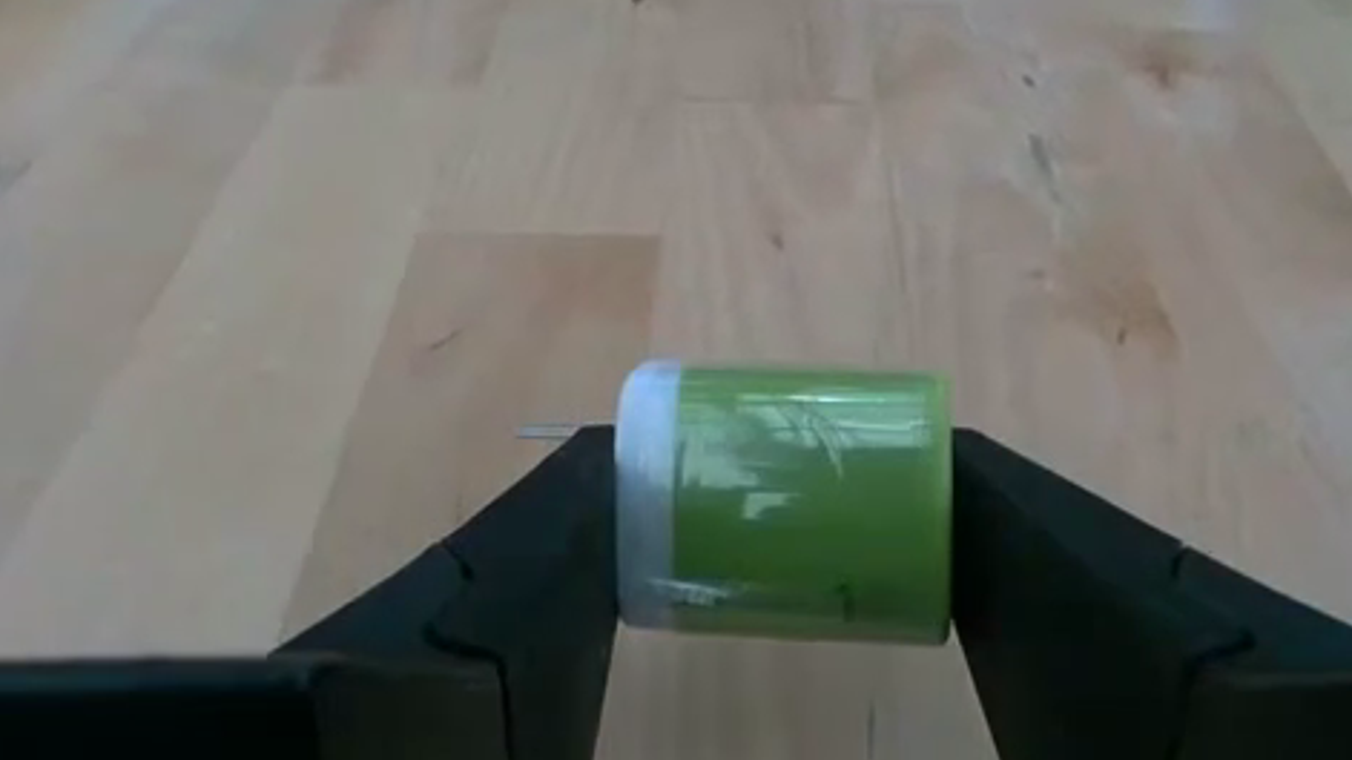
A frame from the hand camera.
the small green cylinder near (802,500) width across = 3.1 centimetres
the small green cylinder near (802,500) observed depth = 8.5 centimetres
